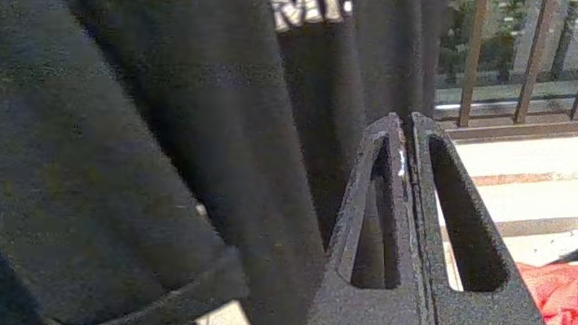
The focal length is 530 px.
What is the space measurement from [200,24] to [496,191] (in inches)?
42.64

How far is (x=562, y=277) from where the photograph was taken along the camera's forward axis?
2.760ft

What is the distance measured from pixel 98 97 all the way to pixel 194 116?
49mm

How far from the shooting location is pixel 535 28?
3.203 feet

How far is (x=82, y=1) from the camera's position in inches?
8.66

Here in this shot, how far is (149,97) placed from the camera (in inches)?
9.80

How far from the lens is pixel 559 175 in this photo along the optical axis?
3.584 ft

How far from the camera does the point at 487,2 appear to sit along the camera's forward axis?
0.940 meters

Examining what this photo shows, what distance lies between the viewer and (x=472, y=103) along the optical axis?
1.127 meters

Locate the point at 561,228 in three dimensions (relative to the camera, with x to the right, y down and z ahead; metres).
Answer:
(0.680, 0.166, 1.282)

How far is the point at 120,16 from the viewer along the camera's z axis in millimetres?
226

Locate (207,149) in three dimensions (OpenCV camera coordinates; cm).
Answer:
(-3.8, -0.7, 26.5)

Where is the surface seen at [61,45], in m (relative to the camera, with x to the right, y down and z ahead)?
(-0.078, -0.041, 0.198)

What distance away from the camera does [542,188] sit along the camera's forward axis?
1170 millimetres

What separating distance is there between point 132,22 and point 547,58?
1009mm
